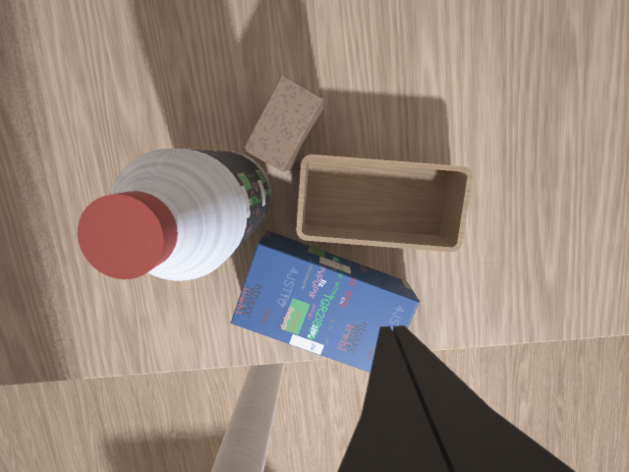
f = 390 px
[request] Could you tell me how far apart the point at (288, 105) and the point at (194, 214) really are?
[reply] Around 92 millimetres.
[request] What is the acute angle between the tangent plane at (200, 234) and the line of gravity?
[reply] Around 30°.
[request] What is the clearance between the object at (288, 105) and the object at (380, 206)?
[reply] Around 6 millimetres.
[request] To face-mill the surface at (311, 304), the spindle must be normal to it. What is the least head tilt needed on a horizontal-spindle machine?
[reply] Around 90°.
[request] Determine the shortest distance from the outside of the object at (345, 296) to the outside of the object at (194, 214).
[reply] Around 7 millimetres.
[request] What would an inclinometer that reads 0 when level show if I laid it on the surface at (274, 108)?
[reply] Around 0°.
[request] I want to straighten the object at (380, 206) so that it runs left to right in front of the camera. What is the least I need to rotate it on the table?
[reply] Around 4°.
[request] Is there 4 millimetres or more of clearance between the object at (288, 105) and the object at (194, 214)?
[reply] Yes.
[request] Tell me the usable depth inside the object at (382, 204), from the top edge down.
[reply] Around 39 millimetres.
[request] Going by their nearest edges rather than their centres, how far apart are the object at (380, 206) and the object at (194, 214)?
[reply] Around 22 millimetres.
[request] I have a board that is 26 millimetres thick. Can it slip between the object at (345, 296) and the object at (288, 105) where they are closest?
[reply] Yes.
